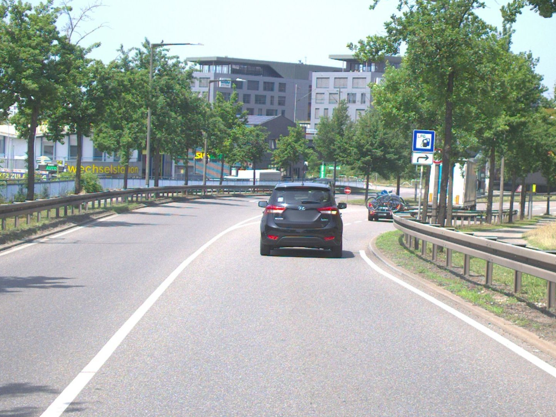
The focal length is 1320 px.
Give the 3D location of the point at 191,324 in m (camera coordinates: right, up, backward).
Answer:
(-0.92, -1.23, -14.10)

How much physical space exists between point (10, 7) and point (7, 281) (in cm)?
2292

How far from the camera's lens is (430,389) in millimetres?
9998

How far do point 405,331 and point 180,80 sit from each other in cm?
6448

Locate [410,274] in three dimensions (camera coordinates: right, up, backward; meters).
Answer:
(2.29, -1.13, -22.66)

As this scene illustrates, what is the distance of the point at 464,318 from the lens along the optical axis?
15116mm

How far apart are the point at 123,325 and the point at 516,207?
2357 inches

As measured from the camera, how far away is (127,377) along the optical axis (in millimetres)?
10272

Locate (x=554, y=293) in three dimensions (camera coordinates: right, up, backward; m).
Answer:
(3.64, -1.11, -17.28)

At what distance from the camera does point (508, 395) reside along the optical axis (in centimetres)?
968

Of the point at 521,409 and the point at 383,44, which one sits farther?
the point at 383,44

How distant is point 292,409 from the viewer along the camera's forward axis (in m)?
8.91

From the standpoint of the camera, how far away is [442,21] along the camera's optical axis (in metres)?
27.1

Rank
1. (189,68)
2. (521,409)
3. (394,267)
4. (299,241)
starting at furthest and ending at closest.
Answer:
(189,68)
(299,241)
(394,267)
(521,409)

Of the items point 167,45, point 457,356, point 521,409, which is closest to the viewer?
point 521,409

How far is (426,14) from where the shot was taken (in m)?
28.0

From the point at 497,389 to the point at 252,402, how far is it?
199cm

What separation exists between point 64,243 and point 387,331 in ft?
54.0

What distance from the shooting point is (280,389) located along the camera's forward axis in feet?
31.9

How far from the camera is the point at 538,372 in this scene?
10.9 meters

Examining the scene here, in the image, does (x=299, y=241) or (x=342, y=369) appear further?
(x=299, y=241)

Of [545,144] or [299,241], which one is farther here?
[545,144]

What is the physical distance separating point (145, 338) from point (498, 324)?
13.8 feet
